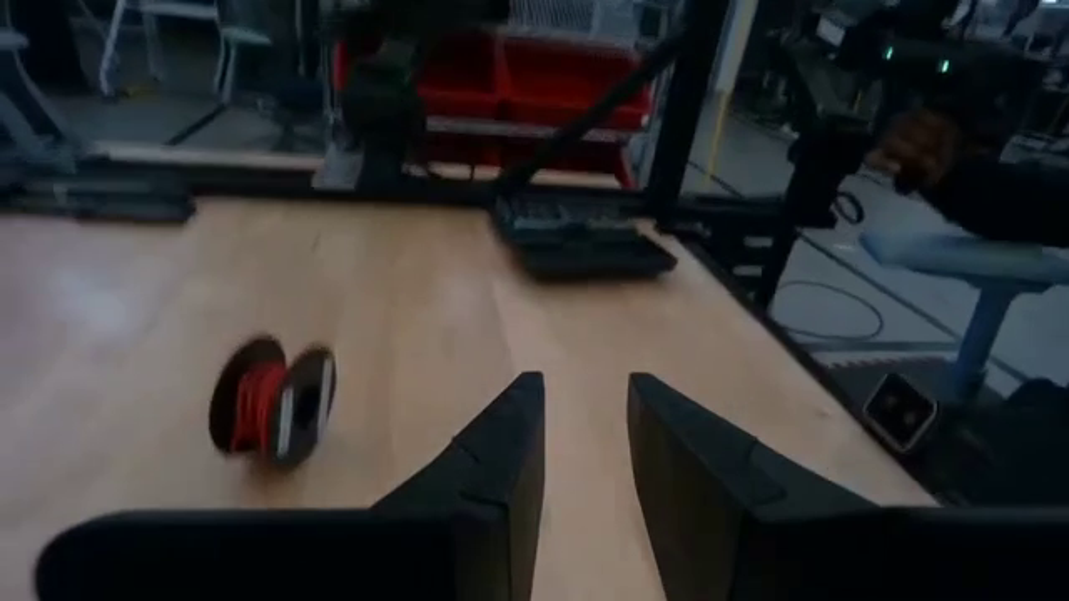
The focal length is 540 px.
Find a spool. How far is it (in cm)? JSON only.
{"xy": [273, 399], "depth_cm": 26.6}
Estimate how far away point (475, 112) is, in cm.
207.3
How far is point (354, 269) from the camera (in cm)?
50.7
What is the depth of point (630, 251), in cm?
57.6
